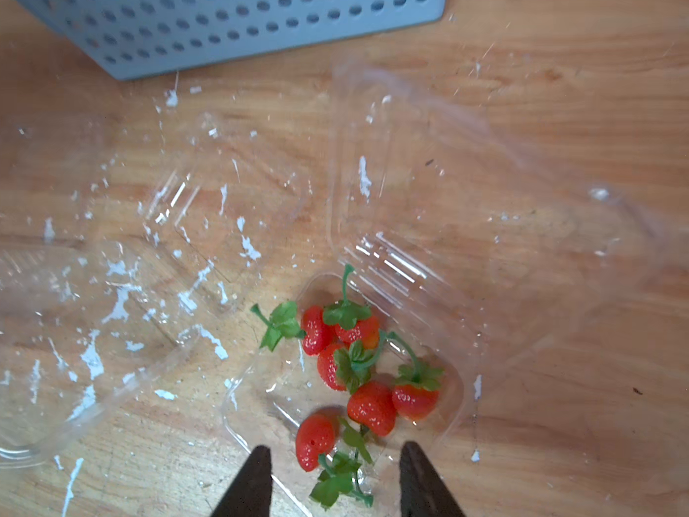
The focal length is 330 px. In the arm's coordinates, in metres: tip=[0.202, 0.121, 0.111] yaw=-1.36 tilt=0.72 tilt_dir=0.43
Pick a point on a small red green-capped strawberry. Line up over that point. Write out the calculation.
Small red green-capped strawberry: at (320, 333)
Where the gripper would land: (371, 416)
Gap right in the picture ≈ -0.028 m
Gap up in the picture ≈ 0.042 m
Picture right, in the arm's axes = (cos(yaw), sin(yaw)) = (cos(-1.36), sin(-1.36)) = (0.209, -0.978)
Picture up, in the arm's axes = (-sin(yaw), cos(yaw)) = (0.978, 0.209)
Move = gap right × picture right + gap up × picture up = -0.028 × (0.209, -0.978) + 0.042 × (0.978, 0.209) = (0.035, 0.036) m
Target = tip + move = (0.202, 0.121) + (0.035, 0.036) = (0.237, 0.157) m
Length of the move = √(0.035² + 0.036²) = 0.050 m
Lined up already (within 0.02 m)? 0.050 ≥ 0.02, so no
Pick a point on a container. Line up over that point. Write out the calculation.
Container: at (487, 245)
Where the gripper would land: (371, 416)
Gap right in the picture ≈ 0.071 m
Gap up in the picture ≈ 0.091 m
Picture right, in the arm's axes = (cos(yaw), sin(yaw)) = (cos(-1.36), sin(-1.36)) = (0.209, -0.978)
Picture up, in the arm's axes = (-sin(yaw), cos(yaw)) = (0.978, 0.209)
Move = gap right × picture right + gap up × picture up = 0.071 × (0.209, -0.978) + 0.091 × (0.978, 0.209) = (0.104, -0.050) m
Target = tip + move = (0.202, 0.121) + (0.104, -0.050) = (0.306, 0.071) m
Length of the move = √(0.104² + (-0.050)²) = 0.115 m
Lined up already (within 0.02 m)? 0.115 ≥ 0.02, so no
